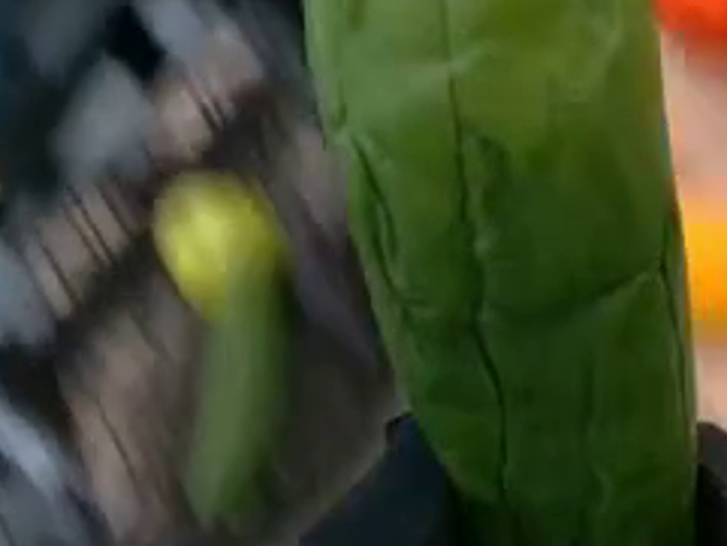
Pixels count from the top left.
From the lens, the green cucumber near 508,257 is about 0.075 meters away.
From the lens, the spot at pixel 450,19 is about 0.070 meters away.
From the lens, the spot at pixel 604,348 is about 0.078 meters away.
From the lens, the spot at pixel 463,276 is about 0.077 meters away.
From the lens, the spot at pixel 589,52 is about 0.071 meters away.
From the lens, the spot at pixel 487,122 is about 0.071 meters away.
